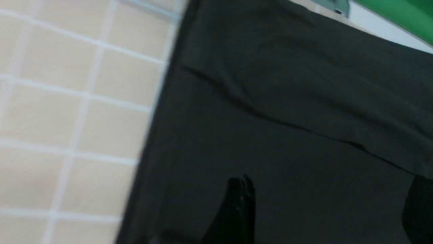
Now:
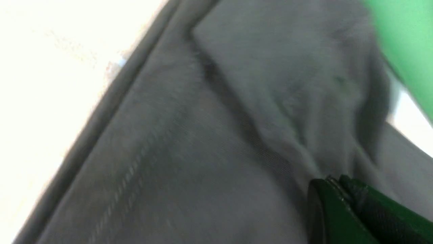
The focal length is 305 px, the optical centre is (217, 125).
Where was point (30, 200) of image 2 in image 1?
[157, 77]
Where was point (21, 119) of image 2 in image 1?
[147, 44]
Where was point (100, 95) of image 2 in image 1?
[172, 31]
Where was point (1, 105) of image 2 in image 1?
[139, 39]
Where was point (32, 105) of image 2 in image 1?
[149, 38]
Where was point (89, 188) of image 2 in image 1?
[178, 69]
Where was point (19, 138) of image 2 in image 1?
[148, 51]
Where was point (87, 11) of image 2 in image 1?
out of view
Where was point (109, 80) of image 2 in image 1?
[173, 24]
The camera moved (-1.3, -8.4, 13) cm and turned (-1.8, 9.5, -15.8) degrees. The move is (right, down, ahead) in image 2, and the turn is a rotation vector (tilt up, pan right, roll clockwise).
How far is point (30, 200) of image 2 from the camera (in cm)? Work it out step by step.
Same point in image 1: (157, 77)
Lens distortion: small
Without the rotation = (157, 77) rotated by (1.8, -9.5, 15.8) degrees = (120, 42)
Parallax in y = 42 - 200 = -158 px
Pixels from centre = 42 - 125 = -83 px
Depth = (focal length * move down - pixels from centre * move ahead) / parallax = (305 * (-8.4) - (-83) * 13) / (-158) = (-2562 - (-1079)) / (-158) = -1483 / (-158) = 9.4 cm
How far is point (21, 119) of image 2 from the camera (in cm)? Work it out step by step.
Same point in image 1: (147, 44)
Lens distortion: small
Without the rotation = (147, 44) rotated by (1.8, -9.5, 15.8) degrees = (119, 5)
Parallax in y = 5 - 119 = -114 px
Pixels from centre = 5 - 125 = -120 px
Depth = (focal length * move down - pixels from centre * move ahead) / parallax = (305 * (-8.4) - (-120) * 13) / (-114) = (-2562 - (-1560)) / (-114) = -1002 / (-114) = 8.8 cm
